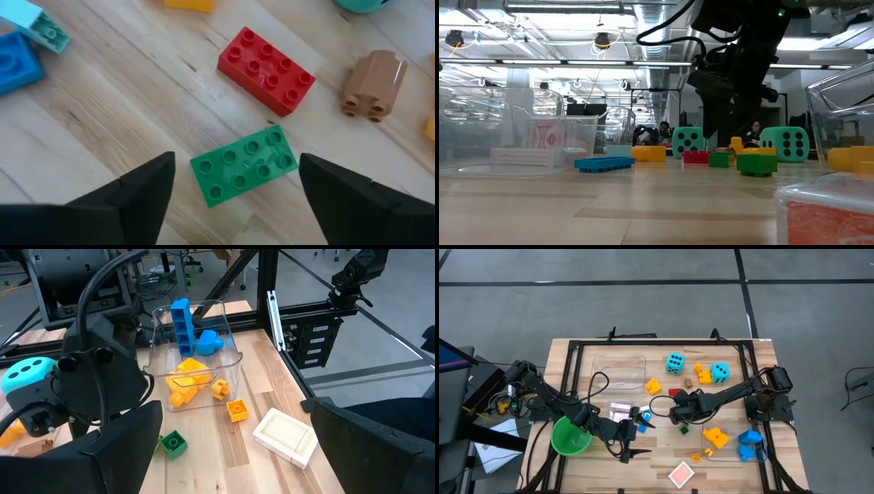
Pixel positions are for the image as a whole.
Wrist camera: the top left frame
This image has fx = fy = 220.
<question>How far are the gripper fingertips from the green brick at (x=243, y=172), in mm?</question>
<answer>It's 30 mm.</answer>
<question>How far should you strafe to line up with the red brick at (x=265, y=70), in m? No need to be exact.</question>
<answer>About 0.02 m right.</answer>
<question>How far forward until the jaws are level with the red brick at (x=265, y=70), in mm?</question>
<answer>The red brick at (x=265, y=70) is 62 mm ahead.</answer>
